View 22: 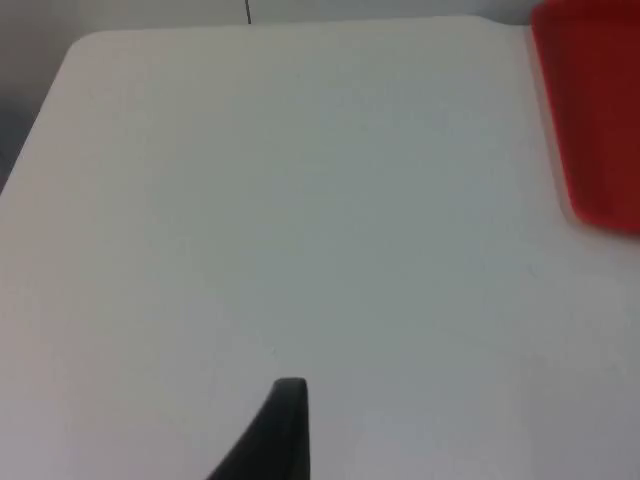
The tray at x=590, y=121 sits 597 millimeters from the camera.
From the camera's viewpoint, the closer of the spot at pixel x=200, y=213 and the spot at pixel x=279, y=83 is the spot at pixel x=200, y=213.
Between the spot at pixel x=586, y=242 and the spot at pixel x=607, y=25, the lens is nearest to the spot at pixel x=586, y=242.
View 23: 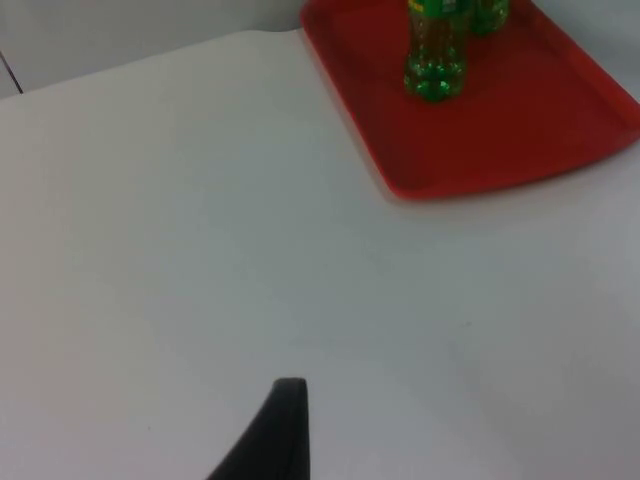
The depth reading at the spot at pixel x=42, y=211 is 566 millimeters.
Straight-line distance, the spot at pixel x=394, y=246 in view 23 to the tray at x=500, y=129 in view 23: 176 millimeters.
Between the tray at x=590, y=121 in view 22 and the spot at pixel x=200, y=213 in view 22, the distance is 381 millimeters.
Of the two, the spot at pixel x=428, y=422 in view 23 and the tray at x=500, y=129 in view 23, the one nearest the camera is the spot at pixel x=428, y=422 in view 23.
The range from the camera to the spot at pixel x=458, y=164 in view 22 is 570 millimeters.
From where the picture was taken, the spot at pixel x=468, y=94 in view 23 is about 629 millimeters away.
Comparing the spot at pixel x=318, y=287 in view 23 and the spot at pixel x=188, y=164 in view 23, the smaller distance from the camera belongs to the spot at pixel x=318, y=287 in view 23.
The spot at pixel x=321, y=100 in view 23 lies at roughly 644 millimeters from the camera.
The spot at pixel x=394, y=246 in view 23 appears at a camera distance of 512 millimeters.
